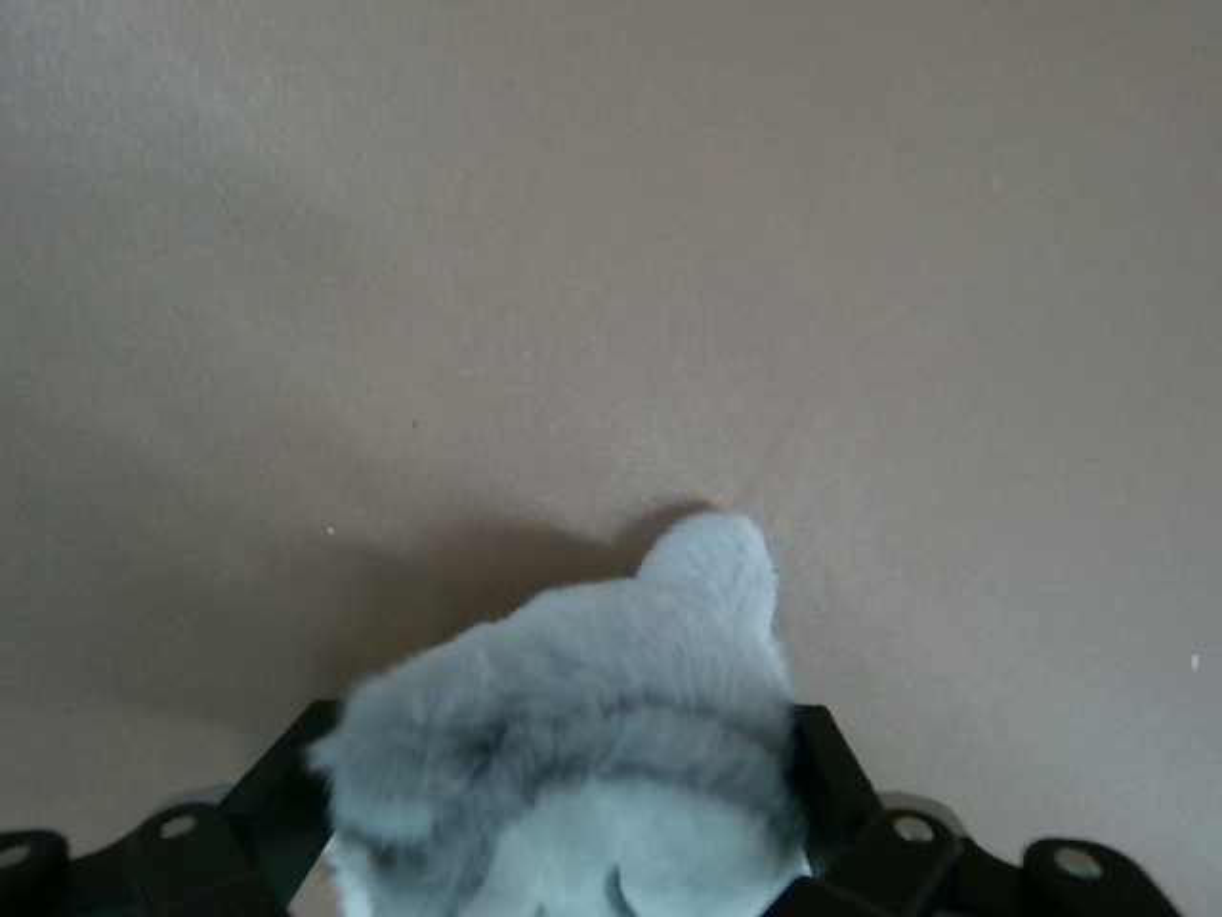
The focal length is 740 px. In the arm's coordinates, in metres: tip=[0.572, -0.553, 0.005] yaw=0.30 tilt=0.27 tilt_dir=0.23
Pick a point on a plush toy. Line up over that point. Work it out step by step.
Plush toy: at (579, 759)
Spot straight below the gripper: (570, 746)
Error right in the image ≈ -0.006 m
Error up in the image ≈ 0.015 m
Image right, in the arm's axes = (cos(yaw), sin(yaw)) = (cos(0.30), sin(0.30)) = (0.955, 0.296)
Image up, in the arm's axes = (-sin(yaw), cos(yaw)) = (-0.296, 0.955)
Move = error right × image right + error up × image up = -0.006 × (0.955, 0.296) + 0.015 × (-0.296, 0.955) = (-0.010, 0.013) m
Target = tip + move = (0.572, -0.553) + (-0.010, 0.013) = (0.562, -0.540) m
Distance to move = √((-0.010)² + 0.013²) = 0.016 m
Lined up to begin with (within 0.02 m)? 0.016 < 0.02, so yes
